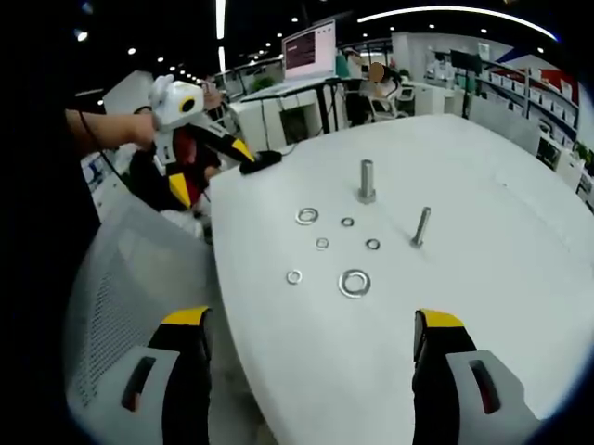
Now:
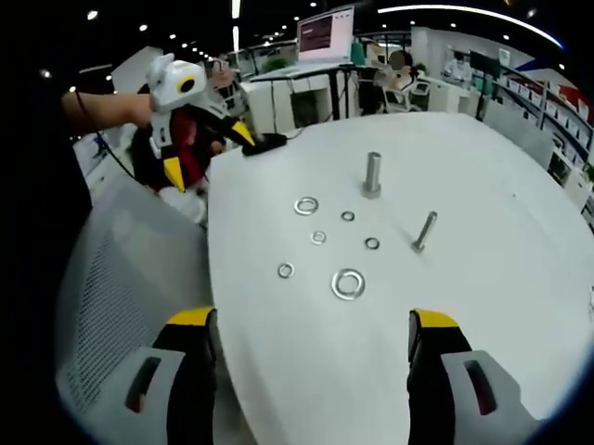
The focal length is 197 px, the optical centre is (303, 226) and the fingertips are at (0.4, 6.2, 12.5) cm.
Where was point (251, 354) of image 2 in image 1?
[265, 359]
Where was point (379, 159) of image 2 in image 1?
[371, 166]
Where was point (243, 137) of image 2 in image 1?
[243, 154]
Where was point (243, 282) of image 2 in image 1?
[253, 291]
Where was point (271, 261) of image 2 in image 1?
[279, 270]
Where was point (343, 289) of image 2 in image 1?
[350, 289]
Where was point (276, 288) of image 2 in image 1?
[285, 294]
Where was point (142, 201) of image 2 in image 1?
[147, 219]
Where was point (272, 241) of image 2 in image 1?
[278, 251]
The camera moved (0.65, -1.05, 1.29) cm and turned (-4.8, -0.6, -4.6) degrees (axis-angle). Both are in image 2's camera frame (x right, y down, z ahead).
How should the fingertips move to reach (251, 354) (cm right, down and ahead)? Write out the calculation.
In image 1: (265, 359)
Lens distortion: noticeable, but triangulation still works here
With the camera's turn undone = (265, 359) rotated by (4.8, 0.6, 4.6) degrees = (260, 333)
Disparity in y = 333 − 354 = -21 px
Pixels from centre = 333 − 226 = 107 px
Depth = (focal length × move down − pixels from centre × move ahead) / disparity = (197 × (-1.05) − 107 × 1.29) / (-21) = (-206.85 − 138.03) / (-21) = -344.88 / (-21) = 16.4 cm
Right of the camera ≈ -5.4 cm
Down from the camera ≈ 13.0 cm
From the fingertips = (right, down, depth) − fingertips = (-5.4, 13.0, 16.4) − (0.4, 6.2, 12.5) = (-5.8, 6.8, 3.9) cm
Is that point where the fingertips would close? no
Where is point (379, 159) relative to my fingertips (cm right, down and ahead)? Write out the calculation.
In image 1: (371, 166)
Lens distortion: small
With the camera's turn undone = (371, 166) rotated by (4.8, 0.6, 4.6) degrees = (381, 153)
Disparity in y = 153 − 159 = -6 px, too small to triangulate
Depth by eye ≈ 23.7 cm
Right of the camera ≈ 9.9 cm
Down from the camera ≈ -8.9 cm
From the fingertips = (right, down, depth) − fingertips = (9.9, -8.9, 23.7) − (0.4, 6.2, 12.5) = (9.5, -15.1, 11.2) cm
Is that point where the fingertips would close? no
